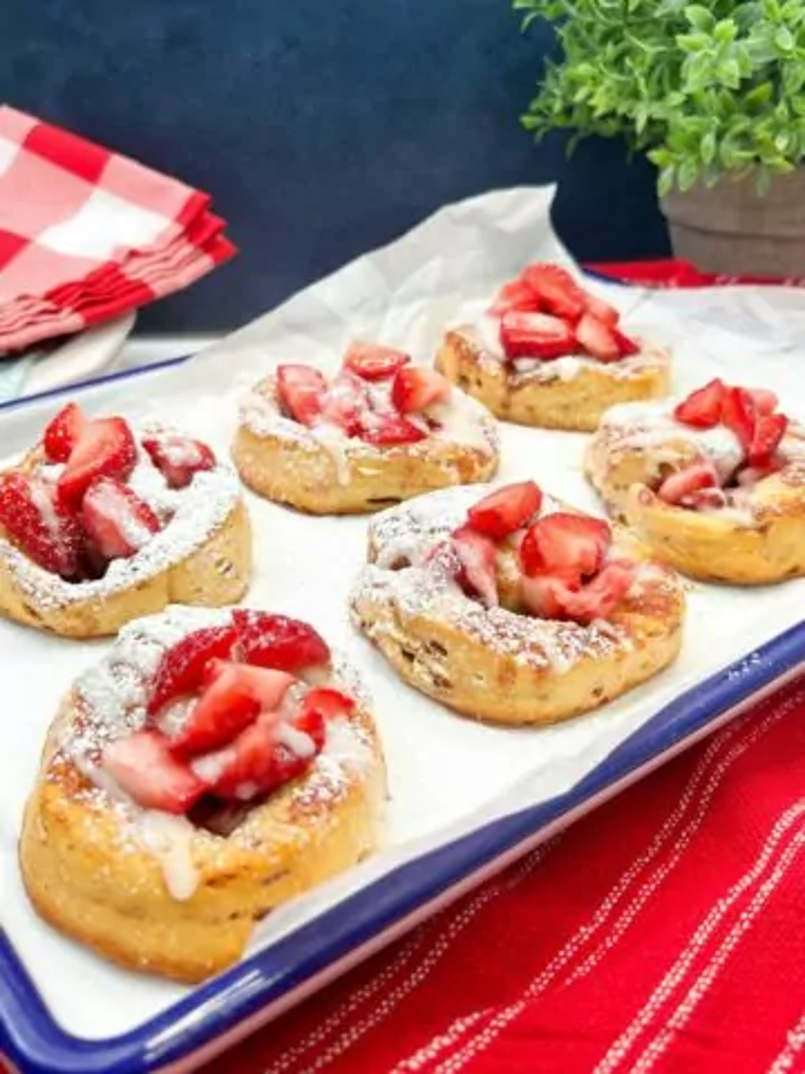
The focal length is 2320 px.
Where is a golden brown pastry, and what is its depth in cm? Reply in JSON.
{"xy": [200, 788], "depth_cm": 49.1}
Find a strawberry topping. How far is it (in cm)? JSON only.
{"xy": [229, 705], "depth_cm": 49.5}
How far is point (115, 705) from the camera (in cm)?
52.1
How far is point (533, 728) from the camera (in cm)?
56.5
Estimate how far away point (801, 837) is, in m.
0.54
